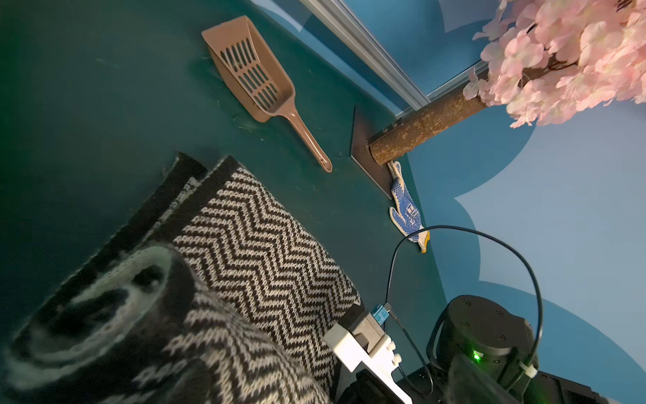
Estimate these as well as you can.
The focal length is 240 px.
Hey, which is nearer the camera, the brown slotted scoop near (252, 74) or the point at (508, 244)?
brown slotted scoop near (252, 74)
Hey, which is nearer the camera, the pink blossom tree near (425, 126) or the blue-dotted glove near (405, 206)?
pink blossom tree
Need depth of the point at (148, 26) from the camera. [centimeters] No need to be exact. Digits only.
23
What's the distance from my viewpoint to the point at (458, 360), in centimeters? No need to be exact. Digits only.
8
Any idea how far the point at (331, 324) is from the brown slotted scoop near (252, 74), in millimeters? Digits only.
284
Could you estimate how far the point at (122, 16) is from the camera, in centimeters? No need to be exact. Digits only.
22
